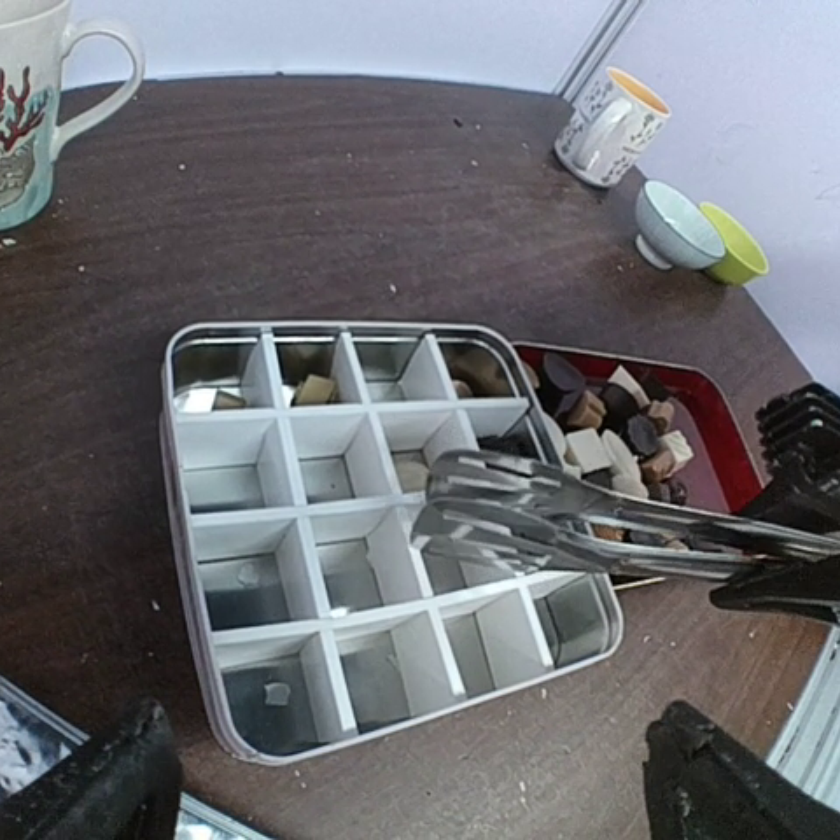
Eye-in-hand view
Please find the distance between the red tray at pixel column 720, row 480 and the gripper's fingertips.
Approx. 42.6 centimetres.

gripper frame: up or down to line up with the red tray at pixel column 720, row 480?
Down.

